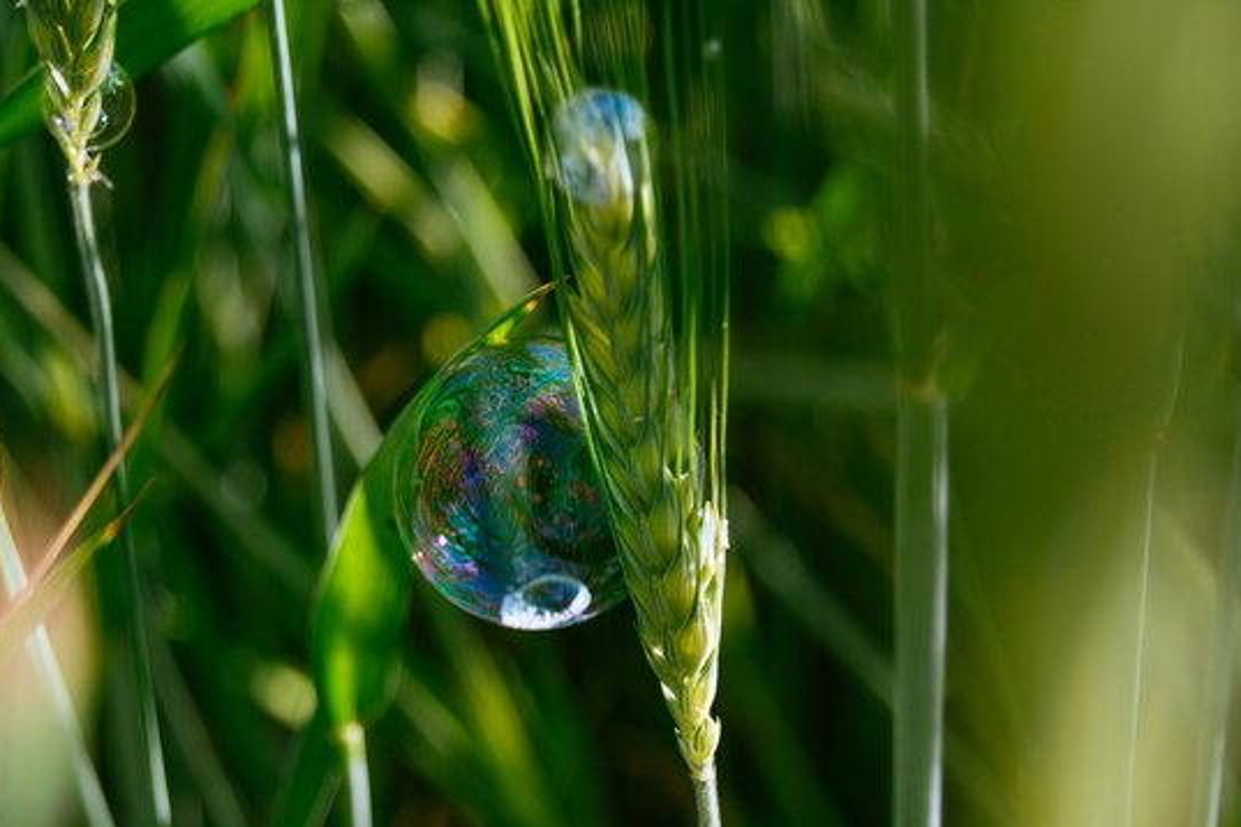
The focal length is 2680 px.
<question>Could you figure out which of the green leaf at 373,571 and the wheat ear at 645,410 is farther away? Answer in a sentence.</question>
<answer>I'd go with the green leaf.</answer>
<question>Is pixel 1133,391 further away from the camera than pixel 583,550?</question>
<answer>No</answer>
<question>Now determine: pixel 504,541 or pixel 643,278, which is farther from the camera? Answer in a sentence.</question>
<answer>Pixel 504,541 is further.</answer>
